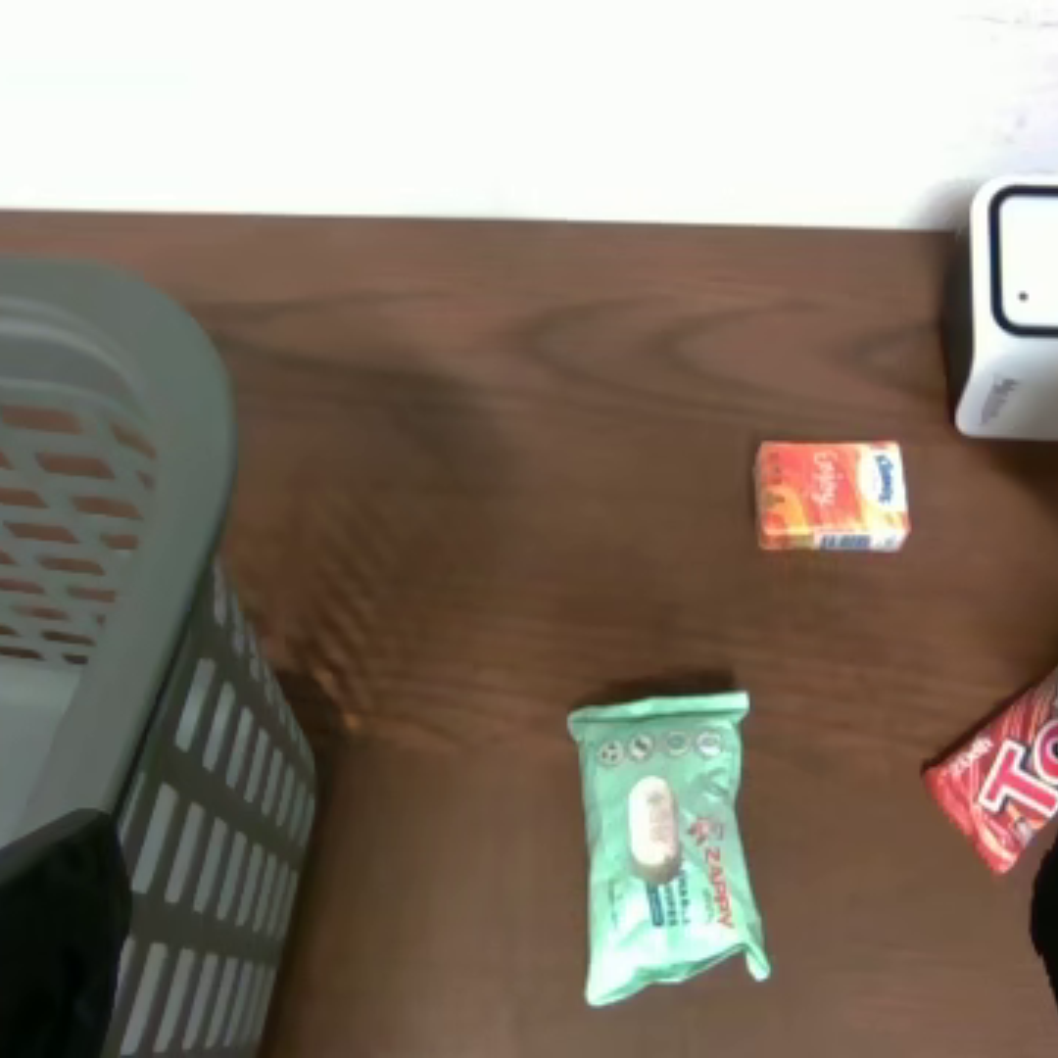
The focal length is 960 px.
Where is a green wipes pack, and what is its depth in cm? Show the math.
Pixel: (662, 839)
Edge pixels: (655, 701), (677, 980)
Span in pixels = √((677 − 655)² + (980 − 701)²) = 280 px
Physical span ≈ 11.8 cm
Depth = focal length × physical span ÷ span in pixels = 960 × 11.8 ÷ 280 = 40.5 cm
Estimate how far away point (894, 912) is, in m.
0.42
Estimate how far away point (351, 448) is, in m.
0.55
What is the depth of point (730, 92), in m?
0.54
